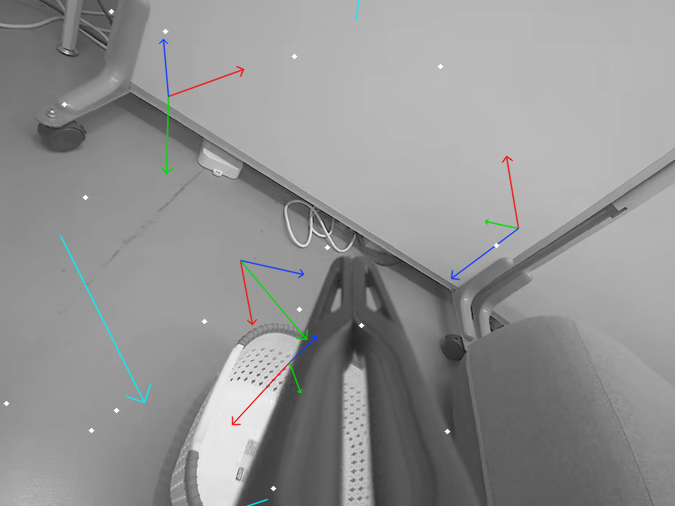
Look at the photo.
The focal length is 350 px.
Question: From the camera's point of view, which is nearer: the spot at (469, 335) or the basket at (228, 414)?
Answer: The basket at (228, 414).

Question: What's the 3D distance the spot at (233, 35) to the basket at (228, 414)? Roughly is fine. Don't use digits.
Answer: Sixty-three centimetres.

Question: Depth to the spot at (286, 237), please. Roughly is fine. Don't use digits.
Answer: Eighty centimetres.

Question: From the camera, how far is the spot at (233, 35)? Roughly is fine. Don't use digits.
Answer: Sixty-one centimetres.

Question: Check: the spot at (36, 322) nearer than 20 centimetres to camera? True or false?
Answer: False.

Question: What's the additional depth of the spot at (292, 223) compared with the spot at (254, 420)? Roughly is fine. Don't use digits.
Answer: Thirty-three centimetres.

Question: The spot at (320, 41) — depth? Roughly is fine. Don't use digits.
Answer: Sixty centimetres.

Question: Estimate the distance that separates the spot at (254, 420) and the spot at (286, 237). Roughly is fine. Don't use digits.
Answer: Forty centimetres.

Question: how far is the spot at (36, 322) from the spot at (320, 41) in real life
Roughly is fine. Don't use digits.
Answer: Sixty centimetres.

